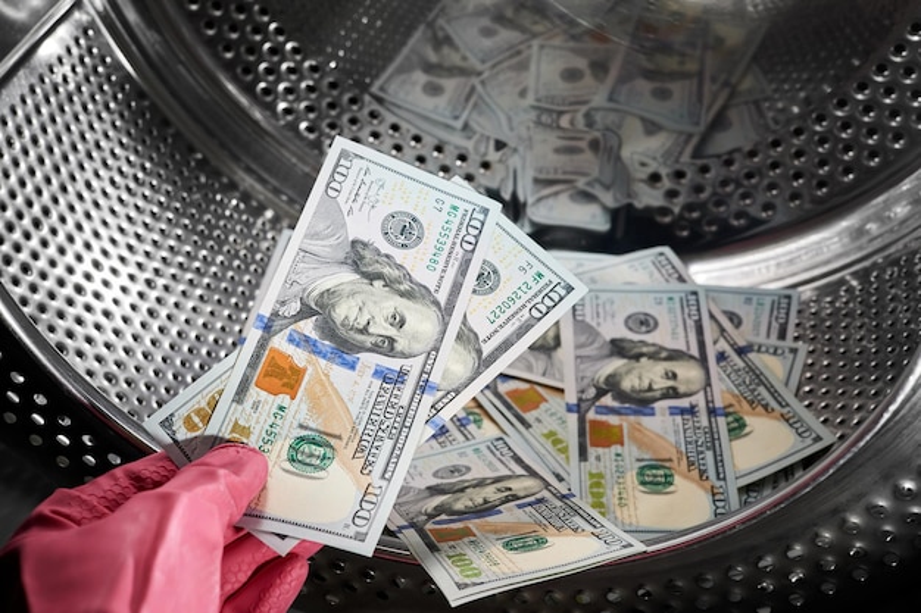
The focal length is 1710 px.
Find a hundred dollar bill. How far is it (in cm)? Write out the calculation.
Pixel: (353, 344)
Endpoints: (292, 535), (409, 168)
Size in pixels = sqrt((409 - 292)^2 + (535 - 168)^2) = 385 px
Real size: about 15.0 cm
Depth = focal length * real size / size in pixels = 1710 * 15.0 / 385 = 66.6 cm
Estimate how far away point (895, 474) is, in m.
0.613
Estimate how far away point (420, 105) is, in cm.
77.3
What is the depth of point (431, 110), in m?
0.773
